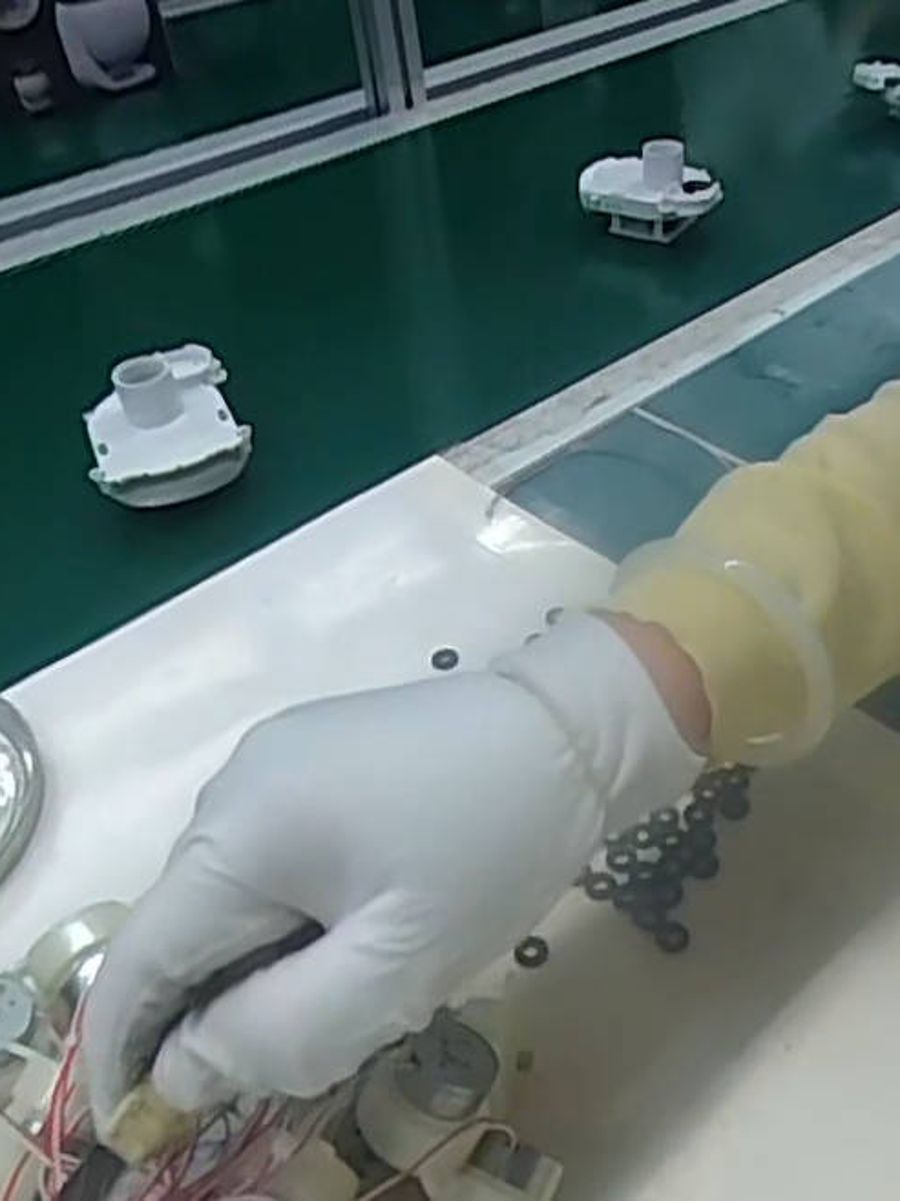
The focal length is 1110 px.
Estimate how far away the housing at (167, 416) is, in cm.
54.7
